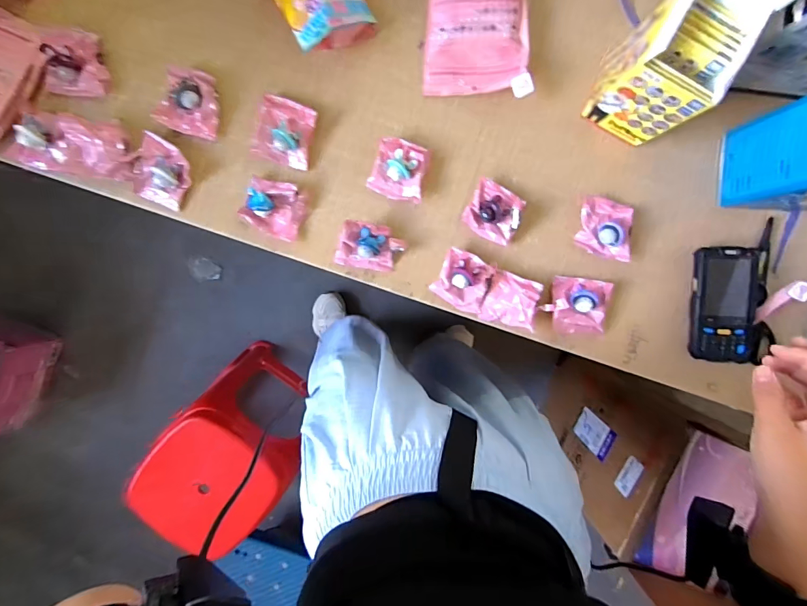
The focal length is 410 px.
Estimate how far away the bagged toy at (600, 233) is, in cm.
53.6
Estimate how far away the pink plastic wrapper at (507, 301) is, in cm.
53.4
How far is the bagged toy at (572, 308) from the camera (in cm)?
54.2
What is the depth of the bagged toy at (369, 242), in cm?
53.1
